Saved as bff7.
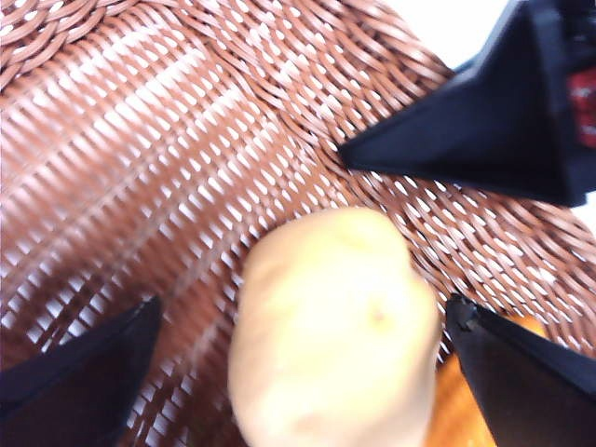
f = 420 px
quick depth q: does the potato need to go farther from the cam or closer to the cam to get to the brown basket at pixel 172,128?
Farther

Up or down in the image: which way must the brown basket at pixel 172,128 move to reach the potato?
Down

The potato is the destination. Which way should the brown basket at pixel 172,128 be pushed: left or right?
Right

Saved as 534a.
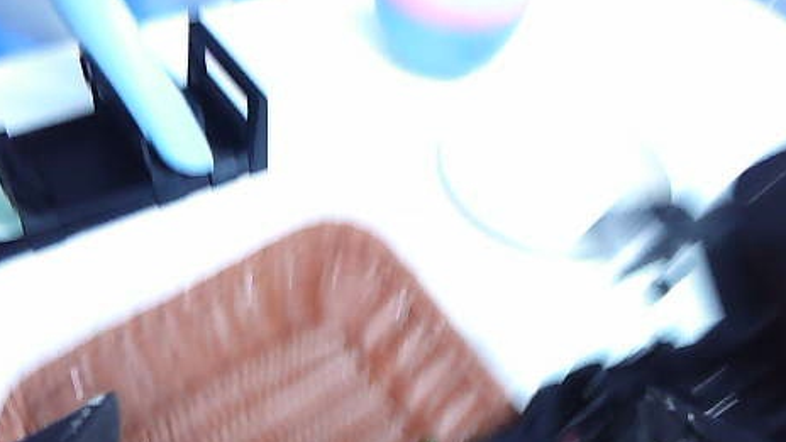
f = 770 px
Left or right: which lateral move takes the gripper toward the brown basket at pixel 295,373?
Left

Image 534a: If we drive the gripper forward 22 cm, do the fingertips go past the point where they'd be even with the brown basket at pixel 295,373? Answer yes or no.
No

